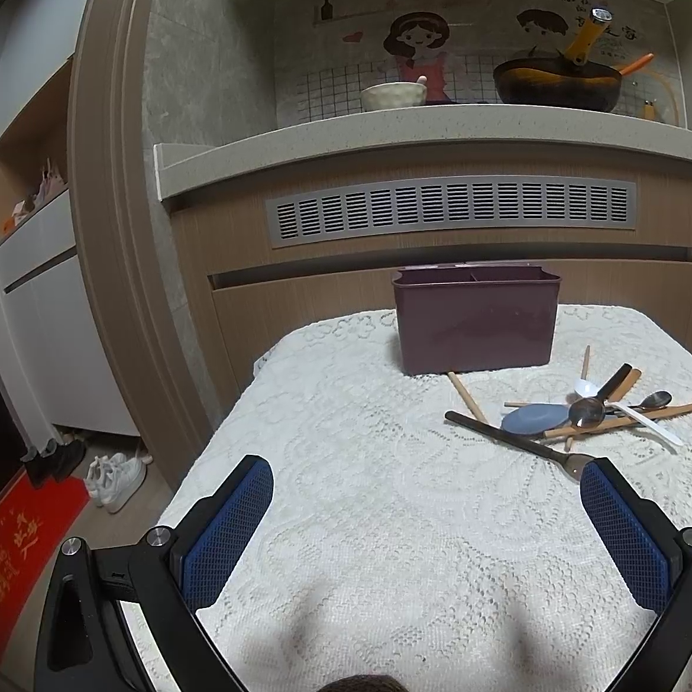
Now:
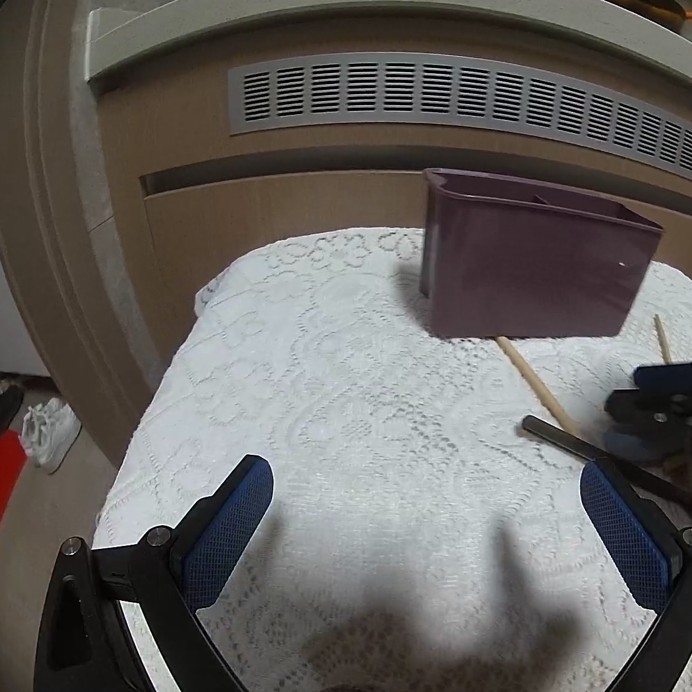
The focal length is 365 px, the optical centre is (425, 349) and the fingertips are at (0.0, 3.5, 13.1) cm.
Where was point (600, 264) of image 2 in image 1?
[511, 314]
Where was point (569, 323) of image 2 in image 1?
[503, 359]
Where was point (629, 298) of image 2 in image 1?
[548, 335]
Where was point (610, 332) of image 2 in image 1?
[539, 362]
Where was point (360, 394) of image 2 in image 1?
[354, 407]
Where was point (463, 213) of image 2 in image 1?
[408, 297]
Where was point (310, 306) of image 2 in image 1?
[331, 362]
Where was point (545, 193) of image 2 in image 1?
[477, 271]
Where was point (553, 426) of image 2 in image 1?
[468, 417]
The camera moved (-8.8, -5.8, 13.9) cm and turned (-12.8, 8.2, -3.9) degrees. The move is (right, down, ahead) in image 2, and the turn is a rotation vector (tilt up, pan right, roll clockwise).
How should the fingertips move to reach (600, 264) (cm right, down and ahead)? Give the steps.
Same point in image 1: (511, 314)
Lens distortion: too large to triangulate
Depth by eye ≈ 24.4 cm
Right of the camera ≈ 13.0 cm
Down from the camera ≈ -6.3 cm
Offset = (right, down, depth) - fingertips = (13.0, -6.3, 24.4) - (0.0, 3.5, 13.1) = (13.0, -9.8, 11.3) cm
If I closed now, would that point be between the fingertips? no
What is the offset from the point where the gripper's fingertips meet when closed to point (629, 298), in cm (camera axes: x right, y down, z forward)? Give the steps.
Same point in image 1: (548, 335)
Lens distortion: too large to triangulate
Depth by eye ≈ 26.7 cm
Right of the camera ≈ 16.9 cm
Down from the camera ≈ -4.2 cm
Offset = (right, down, depth) - fingertips = (16.9, -4.2, 26.7) - (0.0, 3.5, 13.1) = (16.9, -7.7, 13.6) cm
If I closed now, would that point be between the fingertips? no
